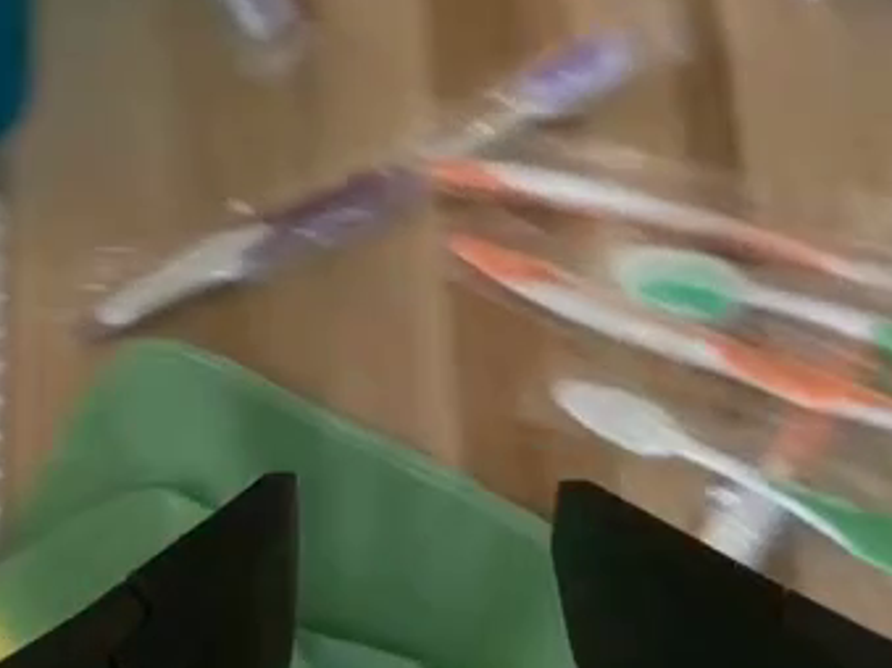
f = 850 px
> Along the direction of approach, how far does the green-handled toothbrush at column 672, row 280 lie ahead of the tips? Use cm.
Approx. 12.7 cm.
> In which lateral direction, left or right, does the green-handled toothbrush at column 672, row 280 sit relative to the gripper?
Right.
